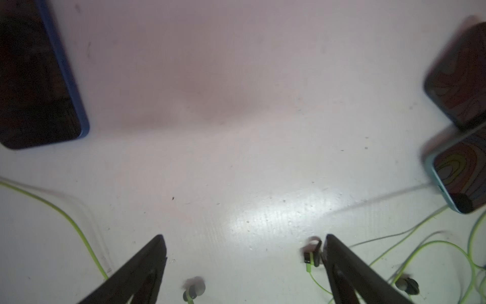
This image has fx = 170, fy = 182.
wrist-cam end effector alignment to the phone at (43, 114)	left: 17 cm; up: 5 cm
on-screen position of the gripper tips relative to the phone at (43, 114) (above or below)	below
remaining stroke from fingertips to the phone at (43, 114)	8 cm
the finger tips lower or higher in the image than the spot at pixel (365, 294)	higher
